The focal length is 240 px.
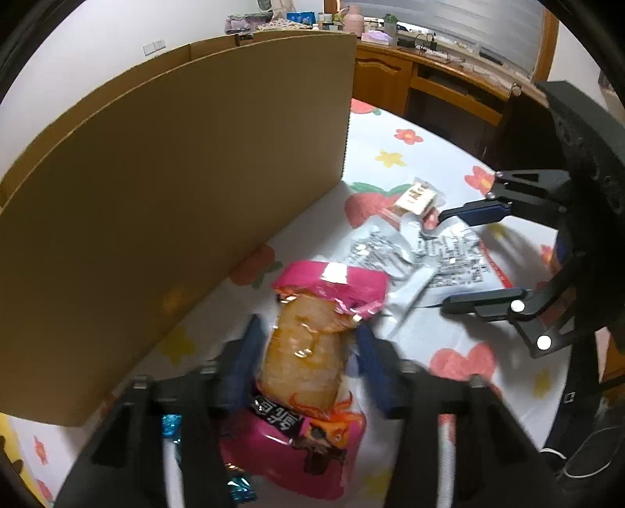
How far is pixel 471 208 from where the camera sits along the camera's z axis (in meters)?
0.13

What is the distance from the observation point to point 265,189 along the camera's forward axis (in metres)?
0.13

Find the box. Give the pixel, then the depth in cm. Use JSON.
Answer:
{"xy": [176, 195], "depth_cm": 8.6}

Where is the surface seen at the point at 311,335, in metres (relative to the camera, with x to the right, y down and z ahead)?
(0.001, 0.030, 0.095)

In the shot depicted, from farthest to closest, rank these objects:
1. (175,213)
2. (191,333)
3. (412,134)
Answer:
(412,134) → (191,333) → (175,213)

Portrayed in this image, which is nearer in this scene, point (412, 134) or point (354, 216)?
point (354, 216)

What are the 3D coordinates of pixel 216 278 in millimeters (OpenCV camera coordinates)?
(-56, 10, 140)

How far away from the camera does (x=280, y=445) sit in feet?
0.24

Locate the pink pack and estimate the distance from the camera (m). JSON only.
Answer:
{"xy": [313, 352], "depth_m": 0.092}

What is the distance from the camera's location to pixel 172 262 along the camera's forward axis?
10.4cm

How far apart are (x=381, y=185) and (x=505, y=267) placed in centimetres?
12.5

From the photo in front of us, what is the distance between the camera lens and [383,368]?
0.07 m

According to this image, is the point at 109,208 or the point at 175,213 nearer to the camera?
the point at 109,208

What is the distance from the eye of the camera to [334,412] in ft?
0.28

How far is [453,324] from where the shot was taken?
0.392 ft

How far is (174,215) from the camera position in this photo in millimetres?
91

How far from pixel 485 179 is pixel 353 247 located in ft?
0.63

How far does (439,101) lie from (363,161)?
1208 mm

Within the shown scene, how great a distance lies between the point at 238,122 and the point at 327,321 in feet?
0.31
